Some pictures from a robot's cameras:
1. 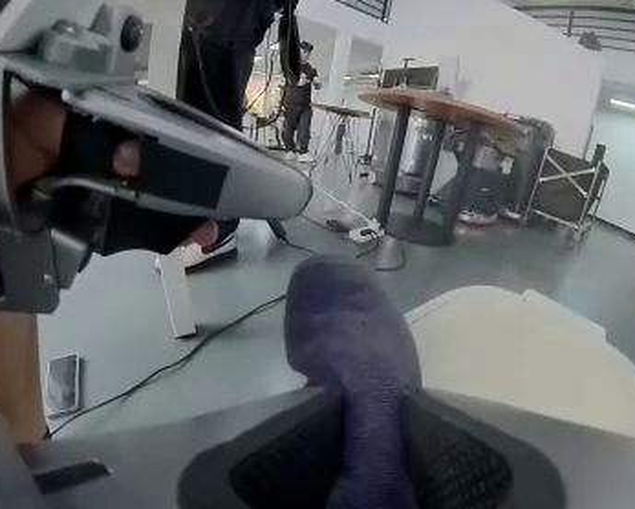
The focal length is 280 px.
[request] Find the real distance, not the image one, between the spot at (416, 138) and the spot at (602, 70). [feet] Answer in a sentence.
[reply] The segment joining the spot at (416, 138) and the spot at (602, 70) has a length of 7.6 feet.
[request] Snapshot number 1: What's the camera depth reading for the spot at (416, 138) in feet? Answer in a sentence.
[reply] Seen from the camera, the spot at (416, 138) lies at a depth of 7.7 feet.
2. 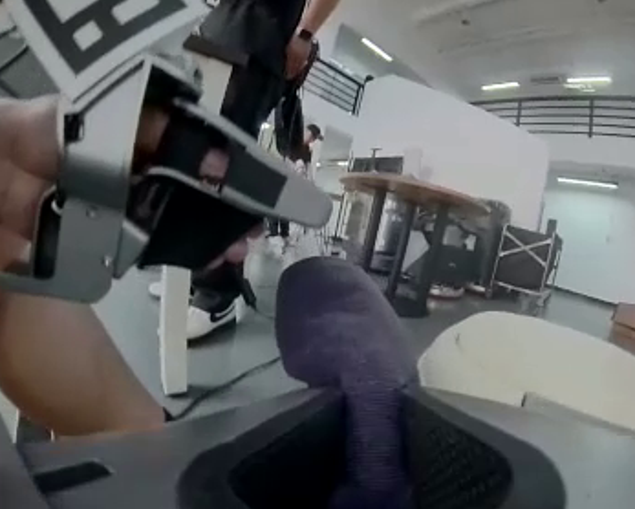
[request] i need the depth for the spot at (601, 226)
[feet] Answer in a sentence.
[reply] Relative to the camera, the spot at (601, 226) sits at a depth of 11.2 feet.
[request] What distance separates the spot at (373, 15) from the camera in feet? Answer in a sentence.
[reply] The image puts the spot at (373, 15) at a depth of 17.2 feet.
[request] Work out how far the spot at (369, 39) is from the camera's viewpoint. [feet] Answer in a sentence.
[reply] The spot at (369, 39) sits 18.4 feet from the camera.
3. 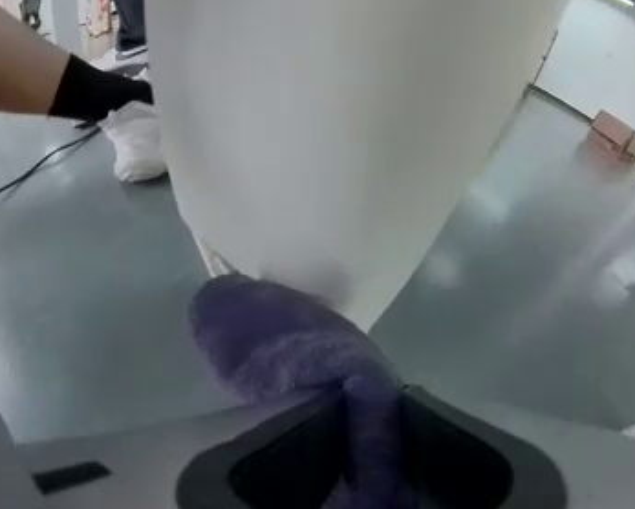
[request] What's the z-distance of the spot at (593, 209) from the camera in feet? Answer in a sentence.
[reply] Relative to the camera, the spot at (593, 209) sits at a depth of 2.0 feet.
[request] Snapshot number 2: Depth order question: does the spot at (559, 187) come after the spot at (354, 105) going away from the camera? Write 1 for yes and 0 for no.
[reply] 0
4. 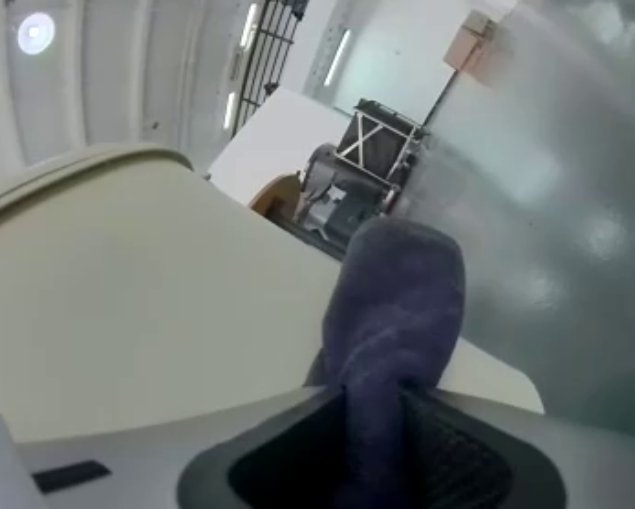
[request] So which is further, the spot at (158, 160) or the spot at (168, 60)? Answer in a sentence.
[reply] As for the spot at (158, 160) and the spot at (168, 60), the farther away is the spot at (168, 60).
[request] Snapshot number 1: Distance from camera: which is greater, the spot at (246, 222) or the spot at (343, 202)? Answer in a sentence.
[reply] Between the spot at (343, 202) and the spot at (246, 222), the one that lies farther from the camera is the spot at (343, 202).
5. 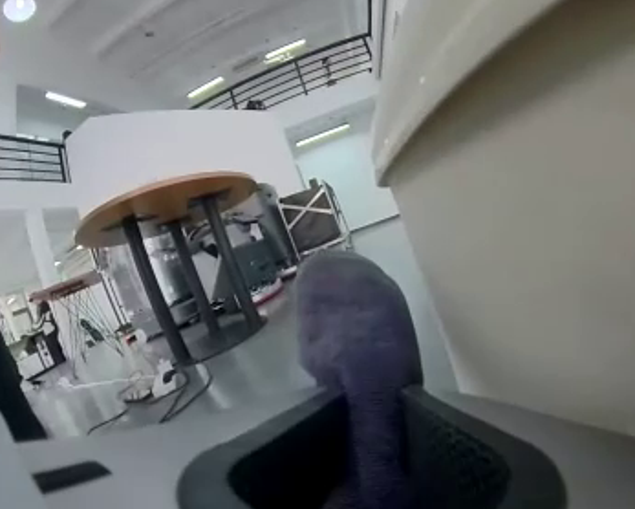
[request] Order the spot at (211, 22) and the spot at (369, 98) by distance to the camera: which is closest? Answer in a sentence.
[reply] Between the spot at (369, 98) and the spot at (211, 22), the nearer to the camera turns out to be the spot at (369, 98).
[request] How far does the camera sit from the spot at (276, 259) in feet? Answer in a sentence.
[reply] The depth at the spot at (276, 259) is 9.3 feet.
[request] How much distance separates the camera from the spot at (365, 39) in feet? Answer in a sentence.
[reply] Looking through the camera, the spot at (365, 39) is about 14.3 feet away.
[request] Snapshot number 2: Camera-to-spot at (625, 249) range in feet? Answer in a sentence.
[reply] Along the camera's viewing axis, the spot at (625, 249) is 9.9 feet out.
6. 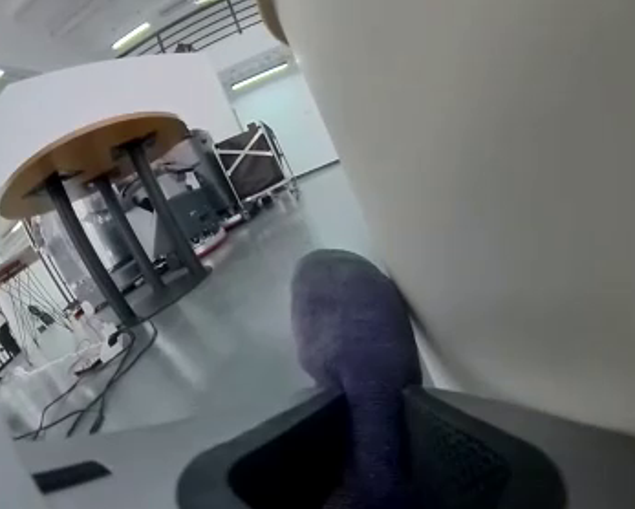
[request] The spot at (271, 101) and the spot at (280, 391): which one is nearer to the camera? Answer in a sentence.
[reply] Between the spot at (271, 101) and the spot at (280, 391), the one that comes first in depth is the spot at (280, 391).
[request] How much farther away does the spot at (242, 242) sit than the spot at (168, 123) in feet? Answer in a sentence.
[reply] Subtracting the depth of the spot at (168, 123) from that of the spot at (242, 242) gives 2.1 feet.
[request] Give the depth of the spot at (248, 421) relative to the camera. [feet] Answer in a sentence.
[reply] The range from the camera to the spot at (248, 421) is 1.2 feet.
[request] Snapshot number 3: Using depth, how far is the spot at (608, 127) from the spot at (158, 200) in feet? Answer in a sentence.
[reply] The segment joining the spot at (608, 127) and the spot at (158, 200) has a length of 10.1 feet.
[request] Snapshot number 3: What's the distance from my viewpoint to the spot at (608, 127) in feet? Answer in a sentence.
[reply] Looking through the camera, the spot at (608, 127) is about 4.7 feet away.
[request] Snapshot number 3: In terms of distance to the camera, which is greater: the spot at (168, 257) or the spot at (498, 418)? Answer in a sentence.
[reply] Of the spot at (168, 257) and the spot at (498, 418), the more remote from the camera is the spot at (168, 257).
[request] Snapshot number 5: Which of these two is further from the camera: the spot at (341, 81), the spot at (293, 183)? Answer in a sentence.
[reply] Looking at the spot at (341, 81) and the spot at (293, 183), the one further back is the spot at (341, 81).
